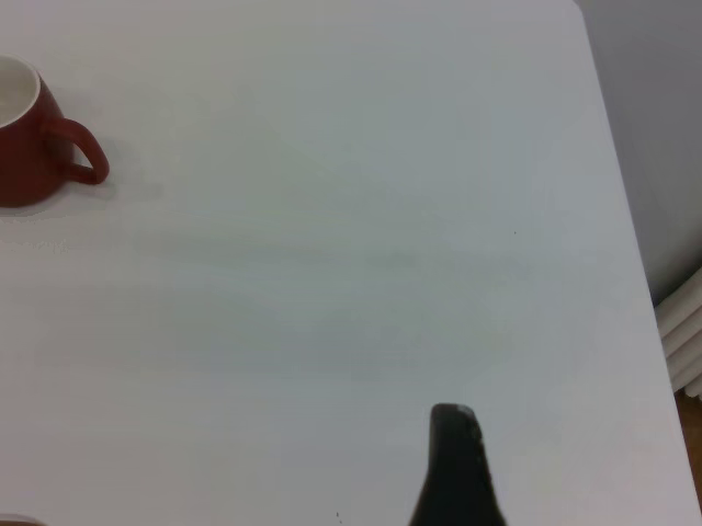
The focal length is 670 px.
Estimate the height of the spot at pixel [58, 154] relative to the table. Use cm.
approx. 4.3 centimeters
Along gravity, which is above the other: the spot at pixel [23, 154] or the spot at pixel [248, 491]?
the spot at pixel [23, 154]
